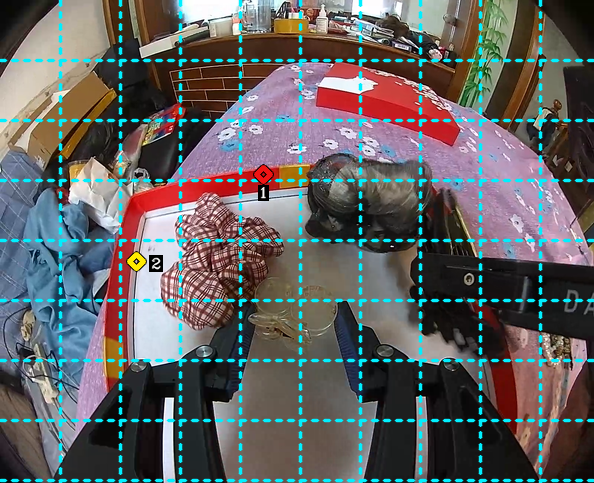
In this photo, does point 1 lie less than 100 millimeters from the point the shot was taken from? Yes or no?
no
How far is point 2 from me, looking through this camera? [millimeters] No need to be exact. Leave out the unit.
147
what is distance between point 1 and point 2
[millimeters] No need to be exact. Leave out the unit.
122
